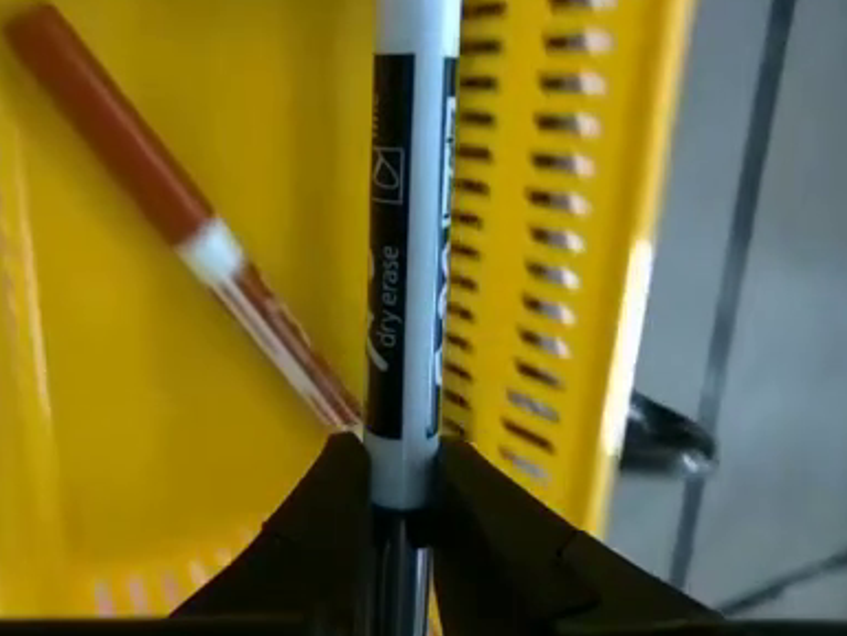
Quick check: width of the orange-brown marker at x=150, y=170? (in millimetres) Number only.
11

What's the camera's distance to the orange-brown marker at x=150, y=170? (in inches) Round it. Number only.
5

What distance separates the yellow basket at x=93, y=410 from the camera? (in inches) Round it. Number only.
6

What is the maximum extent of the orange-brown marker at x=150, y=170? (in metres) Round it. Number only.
0.10

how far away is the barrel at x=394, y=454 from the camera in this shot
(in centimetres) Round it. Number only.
9

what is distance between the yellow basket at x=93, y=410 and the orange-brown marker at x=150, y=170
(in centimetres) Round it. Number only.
5

